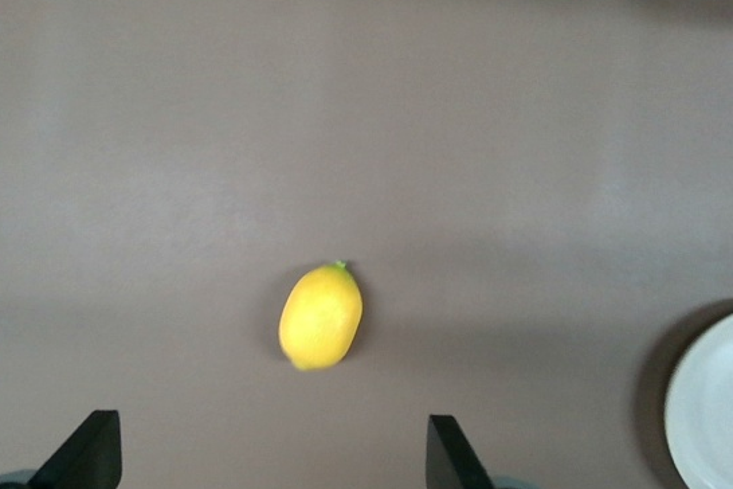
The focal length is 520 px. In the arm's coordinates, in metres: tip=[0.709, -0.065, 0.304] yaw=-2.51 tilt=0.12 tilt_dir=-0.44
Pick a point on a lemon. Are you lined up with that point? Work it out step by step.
Lemon: at (322, 310)
Going straight down, the gripper lands at: (313, 327)
Gap right in the image ≈ 0.008 m
Gap up in the image ≈ 0.013 m
Image right, in the arm's axes = (cos(yaw), sin(yaw)) = (cos(-2.51), sin(-2.51)) = (-0.807, -0.590)
Image up, in the arm's axes = (-sin(yaw), cos(yaw)) = (0.590, -0.807)
Move = gap right × image right + gap up × image up = 0.008 × (-0.807, -0.590) + 0.013 × (0.590, -0.807) = (0.001, -0.015) m
Goal = tip + move = (0.709, -0.065) + (0.001, -0.015) = (0.710, -0.080) m
Length of the move = √(0.001² + (-0.015)²) = 0.015 m
Lined up (within 0.02 m)? 0.015 < 0.02, so yes
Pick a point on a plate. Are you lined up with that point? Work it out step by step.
Plate: at (698, 405)
Going straight down, the gripper lands at: (313, 327)
Gap right in the image ≈ 0.322 m
Gap up in the image ≈ -0.077 m
Image right, in the arm's axes = (cos(yaw), sin(yaw)) = (cos(-2.51), sin(-2.51)) = (-0.807, -0.590)
Image up, in the arm's axes = (-sin(yaw), cos(yaw)) = (0.590, -0.807)
Move = gap right × image right + gap up × image up = 0.322 × (-0.807, -0.590) + (-0.077) × (0.590, -0.807) = (-0.305, -0.128) m
Goal = tip + move = (0.709, -0.065) + (-0.305, -0.128) = (0.404, -0.193) m
Length of the move = √((-0.305)² + (-0.128)²) = 0.331 m
Lined up (within 0.02 m)? 0.331 ≥ 0.02, so no
